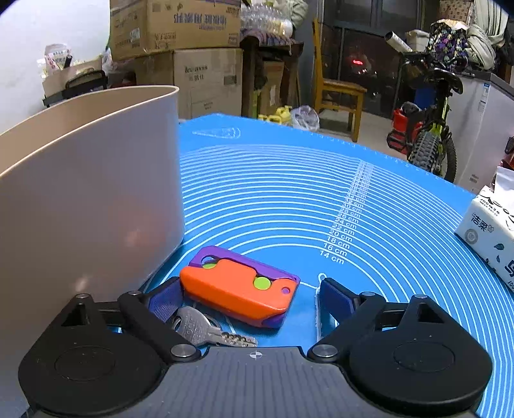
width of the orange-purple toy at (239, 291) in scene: 4.0 centimeters.
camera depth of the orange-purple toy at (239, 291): 13.4 centimeters.
